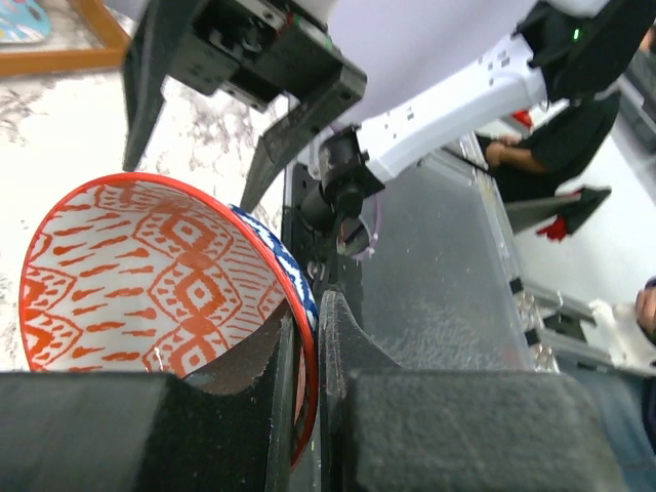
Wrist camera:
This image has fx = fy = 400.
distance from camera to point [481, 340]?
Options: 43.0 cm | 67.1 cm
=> 67.1 cm
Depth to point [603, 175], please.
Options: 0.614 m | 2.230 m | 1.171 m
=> 2.230 m
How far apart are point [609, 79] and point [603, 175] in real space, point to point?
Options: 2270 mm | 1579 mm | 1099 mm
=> 2270 mm
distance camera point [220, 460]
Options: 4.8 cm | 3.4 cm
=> 4.8 cm
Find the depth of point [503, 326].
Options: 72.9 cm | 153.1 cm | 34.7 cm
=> 72.9 cm
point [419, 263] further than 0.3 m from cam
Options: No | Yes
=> Yes
